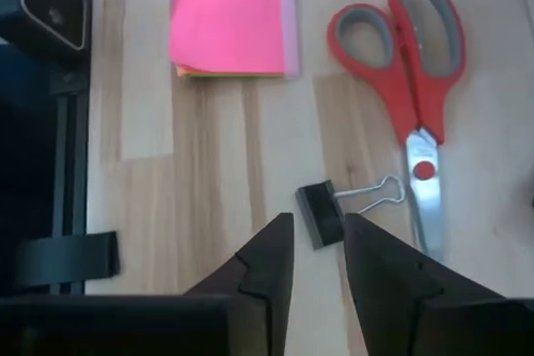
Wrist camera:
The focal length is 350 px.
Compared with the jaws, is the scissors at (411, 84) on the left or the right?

Right

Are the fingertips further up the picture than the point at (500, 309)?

Yes

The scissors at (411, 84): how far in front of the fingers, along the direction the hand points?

0.110 m

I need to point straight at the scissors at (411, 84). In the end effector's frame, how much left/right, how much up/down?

0.062 m to the right / 0.029 m up

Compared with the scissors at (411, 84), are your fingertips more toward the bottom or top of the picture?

Bottom

